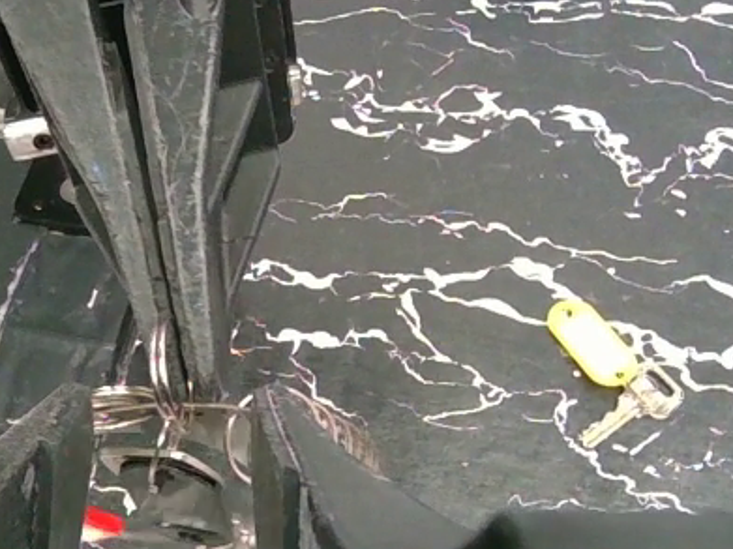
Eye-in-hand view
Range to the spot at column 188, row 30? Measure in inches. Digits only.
6.0
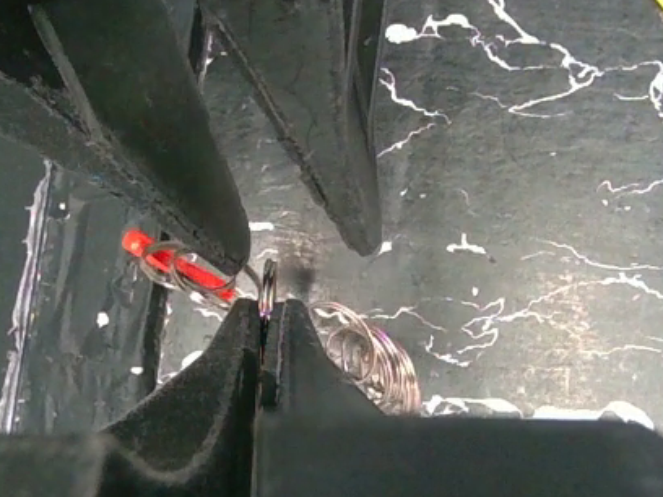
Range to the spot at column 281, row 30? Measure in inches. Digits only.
3.9
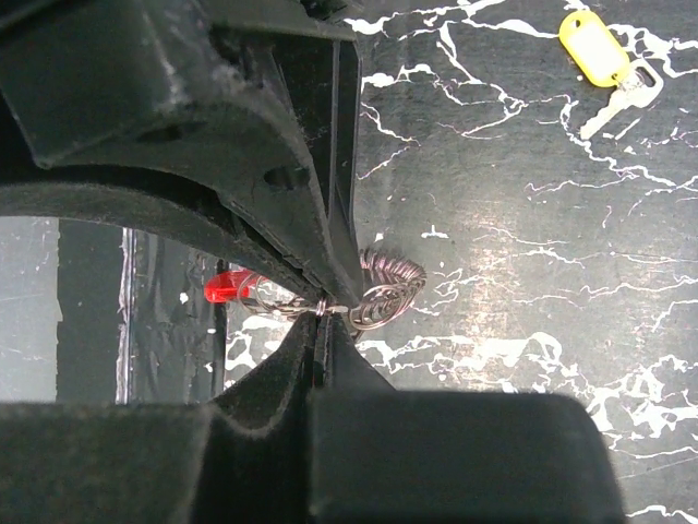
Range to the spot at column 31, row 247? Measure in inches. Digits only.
13.1
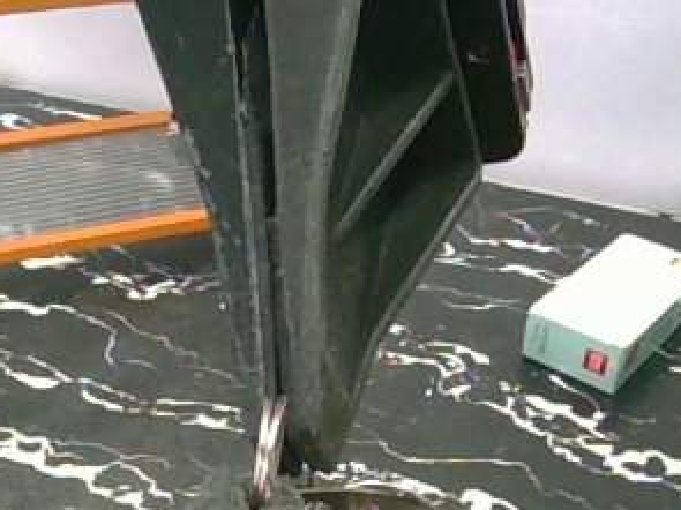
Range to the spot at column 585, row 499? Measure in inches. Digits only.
18.1
